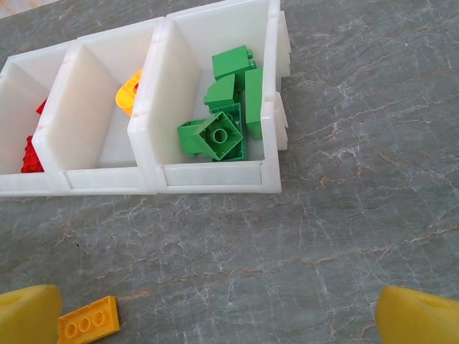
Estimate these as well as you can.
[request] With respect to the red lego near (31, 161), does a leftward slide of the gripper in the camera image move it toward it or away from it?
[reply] Toward it.
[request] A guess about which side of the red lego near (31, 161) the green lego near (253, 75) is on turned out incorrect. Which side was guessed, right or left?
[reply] Left.
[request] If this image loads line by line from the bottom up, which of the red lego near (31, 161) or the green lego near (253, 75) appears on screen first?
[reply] The red lego.
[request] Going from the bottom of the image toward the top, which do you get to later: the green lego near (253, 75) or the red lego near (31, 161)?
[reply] The green lego.
